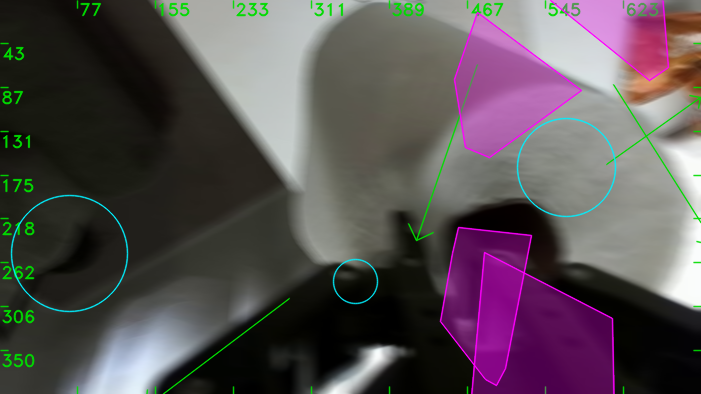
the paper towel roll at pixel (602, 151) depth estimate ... 16.1 centimeters.
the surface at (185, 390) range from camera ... 8.2 centimeters.
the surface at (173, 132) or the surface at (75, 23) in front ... The surface at (75, 23).
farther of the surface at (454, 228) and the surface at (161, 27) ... The surface at (161, 27).
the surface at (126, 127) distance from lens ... 108.3 centimeters.
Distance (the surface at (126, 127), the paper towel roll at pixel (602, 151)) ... 111.6 centimeters.
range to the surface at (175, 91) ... 147.0 centimeters.
